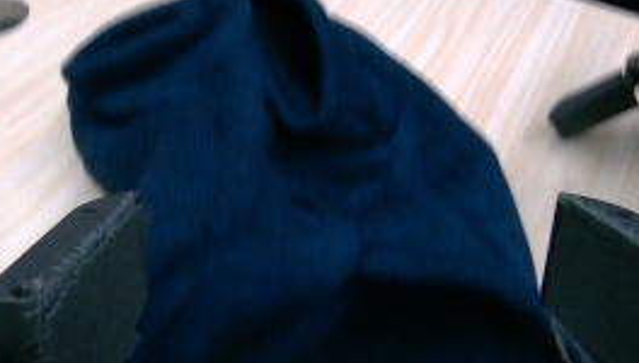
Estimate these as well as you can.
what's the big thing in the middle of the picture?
it's a crumpled piece of dark blue ribbed fabric.

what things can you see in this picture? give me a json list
["dark blue cloth", "light wood-grain surface", "two dark gripper fingers", "black object at the right edge", "grey object in the top left corner"]

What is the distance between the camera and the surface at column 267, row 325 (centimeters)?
around 18.4 centimetres

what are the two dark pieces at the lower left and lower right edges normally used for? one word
gripping

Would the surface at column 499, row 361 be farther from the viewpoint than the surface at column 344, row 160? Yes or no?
no

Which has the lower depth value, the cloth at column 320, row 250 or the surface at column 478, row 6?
the cloth at column 320, row 250

